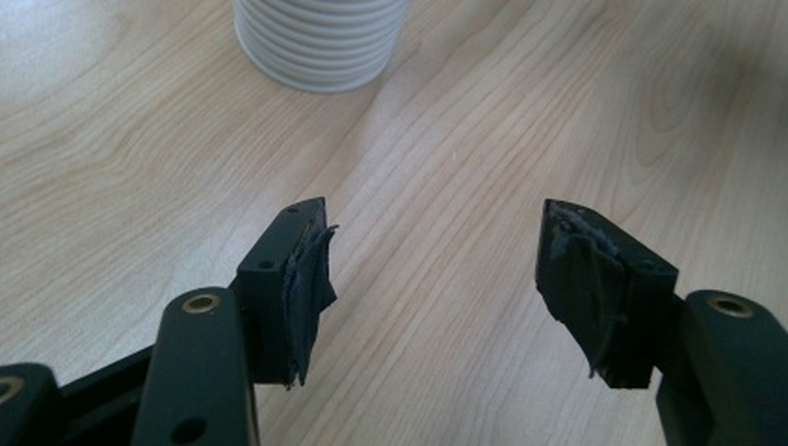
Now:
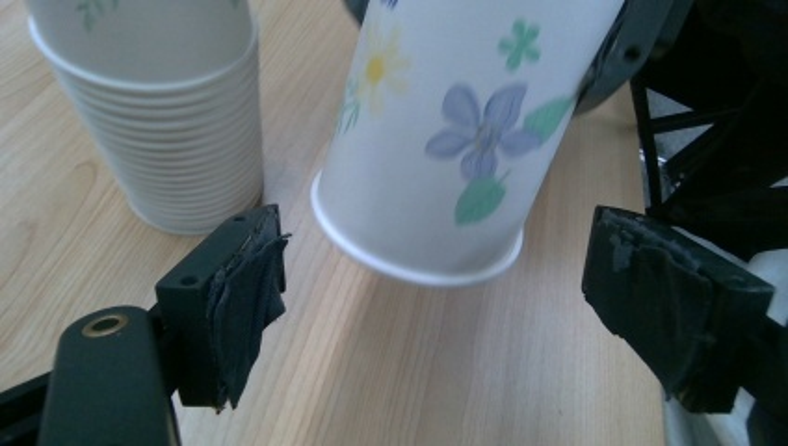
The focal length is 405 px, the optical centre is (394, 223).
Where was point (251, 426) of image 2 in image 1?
hidden
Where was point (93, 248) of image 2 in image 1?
[185, 66]
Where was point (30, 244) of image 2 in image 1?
[121, 41]
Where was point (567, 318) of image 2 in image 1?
hidden
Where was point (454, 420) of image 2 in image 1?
[549, 409]
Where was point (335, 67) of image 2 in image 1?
out of view
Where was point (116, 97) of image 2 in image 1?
out of view
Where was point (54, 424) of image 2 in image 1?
on the gripper
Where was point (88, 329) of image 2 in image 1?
on the gripper
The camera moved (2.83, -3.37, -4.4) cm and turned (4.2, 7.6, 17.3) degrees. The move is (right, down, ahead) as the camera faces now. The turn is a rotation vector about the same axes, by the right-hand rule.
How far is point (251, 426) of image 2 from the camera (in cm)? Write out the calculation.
Same point in image 1: hidden, so can't triangulate
Depth by eye ≈ 17.6 cm
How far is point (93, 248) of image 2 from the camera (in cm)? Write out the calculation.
Same point in image 1: (185, 66)
Lens distortion: small
Corrected for the turn = (185, 66) rotated by (-4.2, -7.6, -17.3) degrees = (81, 168)
Disparity in y = 168 − 248 = -80 px
Pixels from centre = 168 − 223 = -55 px
Depth = (focal length × move down − pixels from centre × move ahead) / disparity = (405 × (-3.37) − (-55) × (-4.4)) / (-80) = (-1364.85 − 242) / (-80) = -1606.85 / (-80) = 20.1 cm
